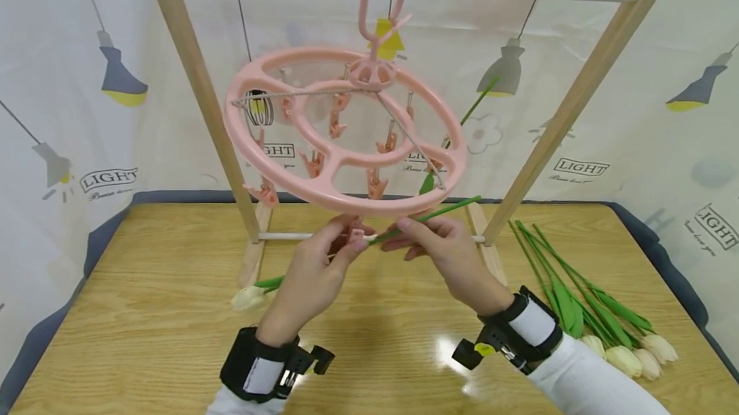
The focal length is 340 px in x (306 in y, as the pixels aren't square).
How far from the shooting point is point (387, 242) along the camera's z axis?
39.4 cm

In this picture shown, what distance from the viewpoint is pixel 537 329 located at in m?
0.310

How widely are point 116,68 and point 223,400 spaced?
46.2 cm

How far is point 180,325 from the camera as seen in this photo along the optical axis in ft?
1.676

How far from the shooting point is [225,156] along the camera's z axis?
44.6 centimetres

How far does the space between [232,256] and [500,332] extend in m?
0.459

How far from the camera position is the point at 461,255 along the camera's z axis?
0.336m

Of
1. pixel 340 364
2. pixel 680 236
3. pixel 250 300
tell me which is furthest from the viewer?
pixel 680 236

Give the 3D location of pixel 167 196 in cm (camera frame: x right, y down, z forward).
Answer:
(-39.3, -2.4, 66.5)

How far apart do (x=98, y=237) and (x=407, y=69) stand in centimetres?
61.2

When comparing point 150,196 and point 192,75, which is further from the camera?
point 150,196

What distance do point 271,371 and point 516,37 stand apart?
553 millimetres

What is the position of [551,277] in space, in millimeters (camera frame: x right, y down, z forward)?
(319, 137, 591)

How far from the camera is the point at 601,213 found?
0.703 metres

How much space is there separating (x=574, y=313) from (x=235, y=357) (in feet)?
1.620

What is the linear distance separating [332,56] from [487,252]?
444 mm

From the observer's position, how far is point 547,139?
0.432m

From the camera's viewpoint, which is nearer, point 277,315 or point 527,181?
point 277,315

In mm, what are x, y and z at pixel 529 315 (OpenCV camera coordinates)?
(150, 112, 316)

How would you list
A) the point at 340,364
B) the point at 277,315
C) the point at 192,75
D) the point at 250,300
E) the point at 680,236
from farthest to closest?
1. the point at 680,236
2. the point at 340,364
3. the point at 250,300
4. the point at 192,75
5. the point at 277,315

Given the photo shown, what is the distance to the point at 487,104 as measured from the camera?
22.42 inches

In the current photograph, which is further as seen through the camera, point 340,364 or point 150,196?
point 150,196

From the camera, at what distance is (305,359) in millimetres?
327
